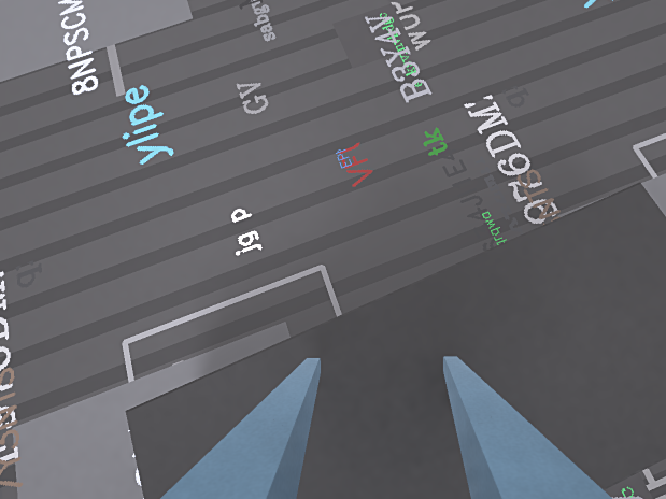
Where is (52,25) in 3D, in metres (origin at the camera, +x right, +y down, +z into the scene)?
(-0.164, -0.133, 0.259)

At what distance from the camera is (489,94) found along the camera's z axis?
0.20m

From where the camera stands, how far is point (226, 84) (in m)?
0.23

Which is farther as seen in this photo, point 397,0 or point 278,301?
point 397,0

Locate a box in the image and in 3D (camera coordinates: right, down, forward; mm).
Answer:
(528, 325), at (62, 24, 121)

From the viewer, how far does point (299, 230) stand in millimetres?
193

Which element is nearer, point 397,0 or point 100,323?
point 100,323

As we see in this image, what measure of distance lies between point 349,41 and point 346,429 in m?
0.20

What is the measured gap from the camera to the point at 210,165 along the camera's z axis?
212mm

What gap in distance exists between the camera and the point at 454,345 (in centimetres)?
12.3

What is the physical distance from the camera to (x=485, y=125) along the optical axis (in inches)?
7.63

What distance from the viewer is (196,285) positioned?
19.3cm

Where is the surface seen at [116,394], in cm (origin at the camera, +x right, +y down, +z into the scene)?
(-9.0, 6.1, 18.4)

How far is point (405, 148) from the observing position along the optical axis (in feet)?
0.65

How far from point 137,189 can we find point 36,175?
2.20 inches

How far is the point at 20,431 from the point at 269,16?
0.773 feet

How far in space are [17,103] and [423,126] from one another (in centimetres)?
22.2
